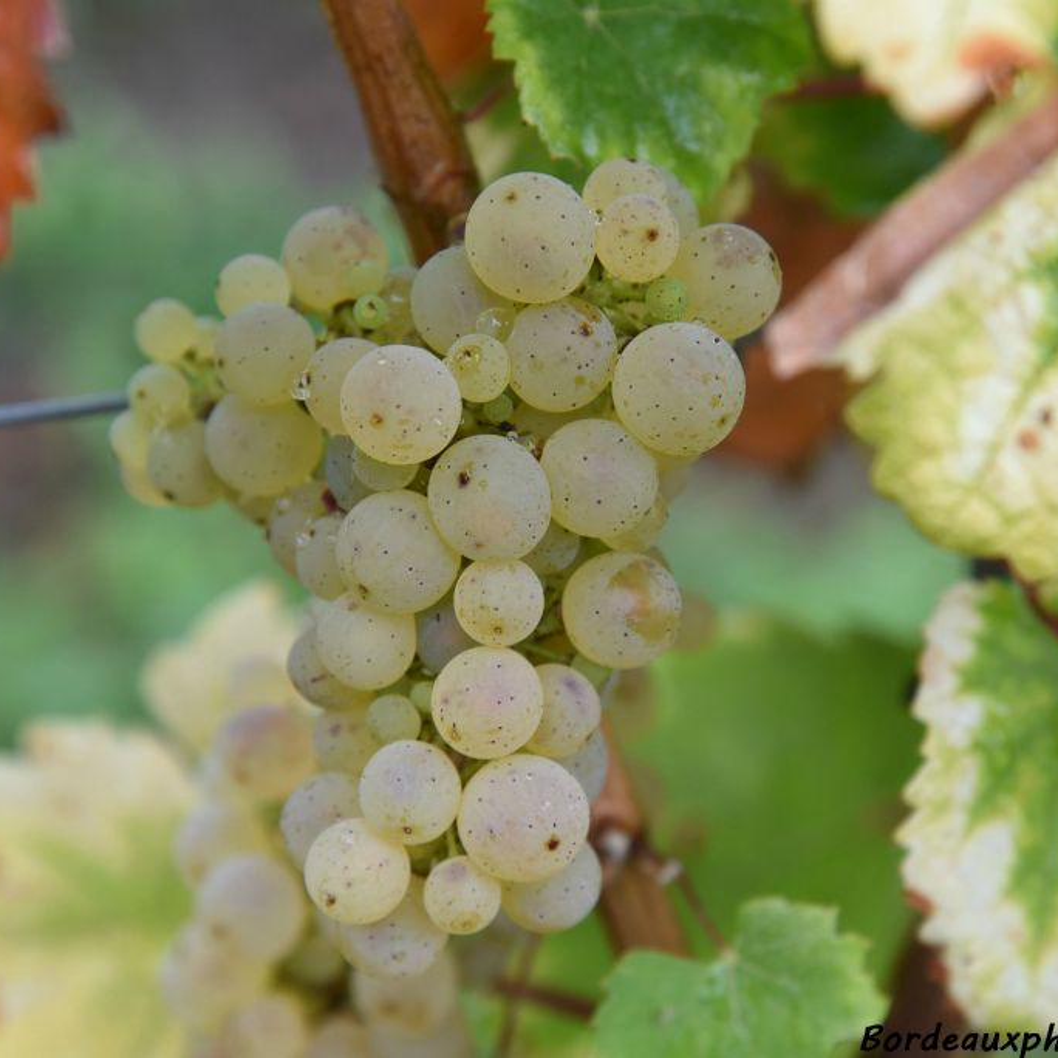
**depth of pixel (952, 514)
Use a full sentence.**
Pixel (952, 514) sits 27.9 cm from the camera.

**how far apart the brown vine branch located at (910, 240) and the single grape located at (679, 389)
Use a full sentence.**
The actual distance between the brown vine branch located at (910, 240) and the single grape located at (679, 389) is close to 6.5 cm.

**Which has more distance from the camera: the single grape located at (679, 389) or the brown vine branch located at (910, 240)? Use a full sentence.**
Comparing the single grape located at (679, 389) and the brown vine branch located at (910, 240), the more distant object is the brown vine branch.

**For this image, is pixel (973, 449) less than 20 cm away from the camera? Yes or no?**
No.

